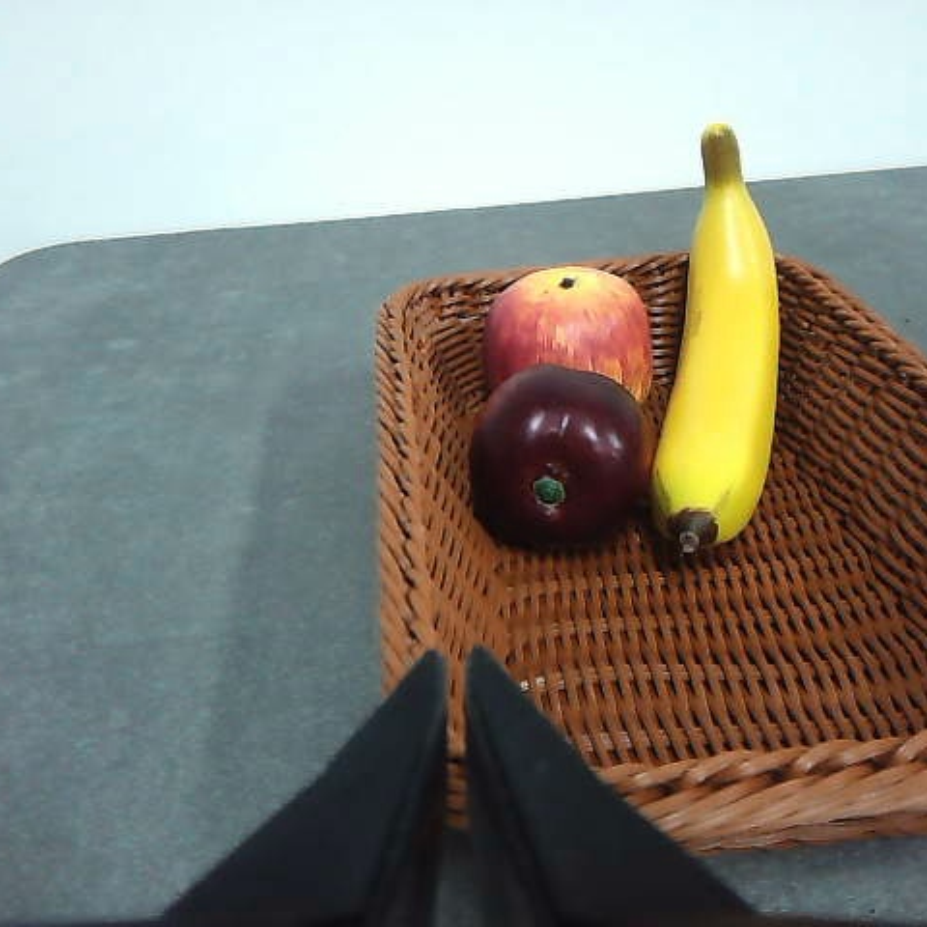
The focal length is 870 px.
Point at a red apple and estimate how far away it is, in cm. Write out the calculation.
Pixel: (568, 317)
Edge pixels: (487, 323), (650, 338)
Apparent span = sqrt((650 - 487)**2 + (338 - 323)**2) = 164 px
Physical span ~ 6.5 cm
Distance from the camera = focal length * physical span / apparent span = 870 * 6.5 / 164 = 34.5 cm
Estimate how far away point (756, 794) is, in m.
0.171
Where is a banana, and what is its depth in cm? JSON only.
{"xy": [709, 464], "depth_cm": 28.7}
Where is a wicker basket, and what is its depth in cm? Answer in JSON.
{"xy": [842, 674], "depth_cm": 26.0}
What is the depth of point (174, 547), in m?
0.347
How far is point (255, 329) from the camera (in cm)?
52.4
